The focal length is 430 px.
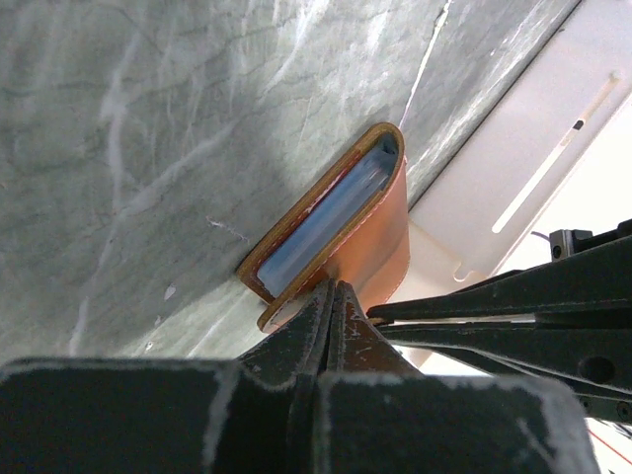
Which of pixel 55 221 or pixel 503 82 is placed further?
pixel 503 82

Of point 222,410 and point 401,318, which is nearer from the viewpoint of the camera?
point 222,410

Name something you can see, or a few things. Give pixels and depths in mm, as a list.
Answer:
- card holder (378, 247): 159 mm
- blue credit card (331, 222): 141 mm
- white tray (528, 168): 235 mm

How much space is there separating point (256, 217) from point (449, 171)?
0.542ft

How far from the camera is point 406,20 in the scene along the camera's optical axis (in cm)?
11.8

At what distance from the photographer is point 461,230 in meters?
0.239

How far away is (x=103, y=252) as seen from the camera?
8.9cm

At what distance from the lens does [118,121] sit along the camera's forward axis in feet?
0.238

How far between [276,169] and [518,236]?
16.6cm

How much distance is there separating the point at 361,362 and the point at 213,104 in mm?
57

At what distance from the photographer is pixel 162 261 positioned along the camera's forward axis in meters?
0.105

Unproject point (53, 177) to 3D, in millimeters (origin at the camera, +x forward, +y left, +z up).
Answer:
(70, 41, 9)

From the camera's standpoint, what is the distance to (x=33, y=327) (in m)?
0.087

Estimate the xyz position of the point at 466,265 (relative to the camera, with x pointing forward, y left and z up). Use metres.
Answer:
(0.233, -0.085, -0.016)

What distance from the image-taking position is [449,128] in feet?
0.698

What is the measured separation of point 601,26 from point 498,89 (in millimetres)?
81

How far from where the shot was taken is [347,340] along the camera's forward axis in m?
0.091

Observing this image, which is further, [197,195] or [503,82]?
[503,82]
